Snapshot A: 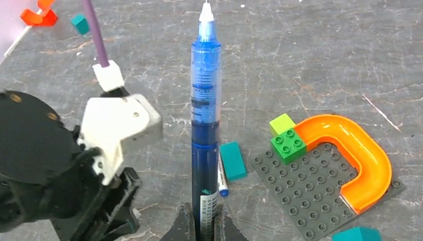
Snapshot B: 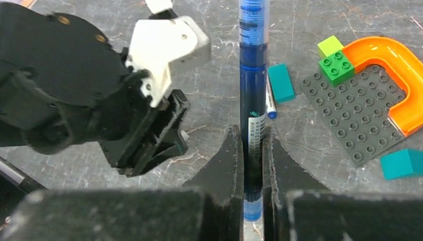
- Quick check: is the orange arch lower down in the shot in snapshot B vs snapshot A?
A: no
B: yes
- A
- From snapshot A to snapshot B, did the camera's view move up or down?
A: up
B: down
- B
